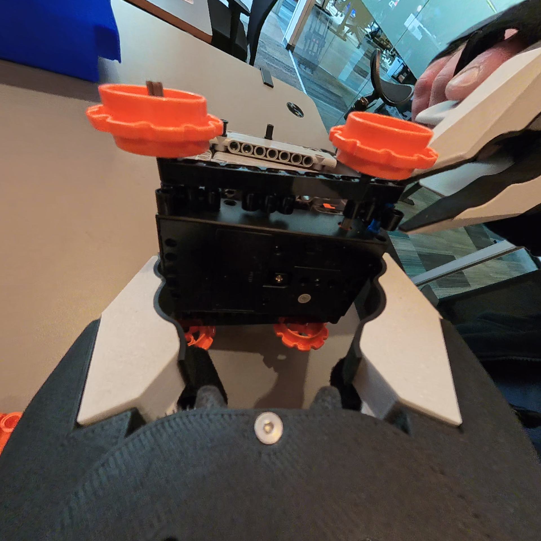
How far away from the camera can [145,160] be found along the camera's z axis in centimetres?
21.1

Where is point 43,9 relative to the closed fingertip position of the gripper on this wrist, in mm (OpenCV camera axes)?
(-167, -177, 16)

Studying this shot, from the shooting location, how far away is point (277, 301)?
124 mm

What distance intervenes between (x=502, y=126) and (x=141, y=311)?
16.1cm

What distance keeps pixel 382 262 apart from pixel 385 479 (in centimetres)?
9.0

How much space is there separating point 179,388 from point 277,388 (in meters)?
0.12

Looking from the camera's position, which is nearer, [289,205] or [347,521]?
[347,521]

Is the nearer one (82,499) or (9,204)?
(82,499)

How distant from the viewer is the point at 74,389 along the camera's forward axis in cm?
6.0

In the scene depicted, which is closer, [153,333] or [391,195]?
[153,333]

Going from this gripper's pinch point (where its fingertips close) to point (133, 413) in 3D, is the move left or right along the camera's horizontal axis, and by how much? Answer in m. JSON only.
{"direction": "left", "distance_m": 0.034}

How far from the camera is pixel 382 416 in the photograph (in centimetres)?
6.2

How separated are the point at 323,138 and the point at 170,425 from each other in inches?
18.10

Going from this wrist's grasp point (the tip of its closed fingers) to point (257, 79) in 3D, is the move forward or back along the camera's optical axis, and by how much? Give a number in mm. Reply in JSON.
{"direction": "forward", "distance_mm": 230}

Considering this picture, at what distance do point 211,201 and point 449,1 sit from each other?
4.67 metres

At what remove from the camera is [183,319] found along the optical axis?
0.426 feet

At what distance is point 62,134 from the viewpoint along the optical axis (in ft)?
0.60

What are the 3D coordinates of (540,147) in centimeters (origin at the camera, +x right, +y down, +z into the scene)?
(13.5, -6.2, 11.4)

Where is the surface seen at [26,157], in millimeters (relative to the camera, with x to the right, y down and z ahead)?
(-177, -81, 164)

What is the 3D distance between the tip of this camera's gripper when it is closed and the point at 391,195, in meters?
0.08

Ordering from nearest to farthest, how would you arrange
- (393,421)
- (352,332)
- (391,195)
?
(393,421) → (391,195) → (352,332)

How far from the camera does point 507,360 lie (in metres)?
0.24

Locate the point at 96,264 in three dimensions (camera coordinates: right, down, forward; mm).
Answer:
(-120, -4, 157)

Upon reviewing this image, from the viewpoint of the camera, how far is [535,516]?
0.135 feet

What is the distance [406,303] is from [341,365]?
14.8 centimetres

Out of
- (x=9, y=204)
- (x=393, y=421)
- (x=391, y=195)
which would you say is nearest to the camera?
(x=393, y=421)

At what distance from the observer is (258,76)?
0.39 metres
